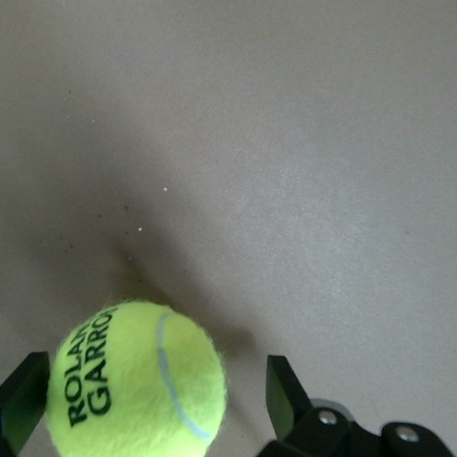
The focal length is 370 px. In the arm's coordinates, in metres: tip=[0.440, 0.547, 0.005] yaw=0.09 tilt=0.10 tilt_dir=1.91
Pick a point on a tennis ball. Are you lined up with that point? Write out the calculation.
Tennis ball: at (137, 379)
Where the gripper would land: (161, 364)
Gap right in the image ≈ -0.003 m
Gap up in the image ≈ 0.016 m (measured in the arm's xy plane; from this camera angle, the point appears below the landing spot)
Image right, in the arm's axes = (cos(yaw), sin(yaw)) = (cos(0.09), sin(0.09)) = (0.996, 0.090)
Image up, in the arm's axes = (-sin(yaw), cos(yaw)) = (-0.090, 0.996)
Move = gap right · image right + gap up · image up = -0.003 · (0.996, 0.090) + 0.016 · (-0.090, 0.996) = (-0.004, 0.016) m
Target = tip + move = (0.440, 0.547) + (-0.004, 0.016) = (0.436, 0.563) m
Distance to move = √((-0.004)² + 0.016²) = 0.016 m
Lined up (within 0.02 m)? 0.016 < 0.02, so yes
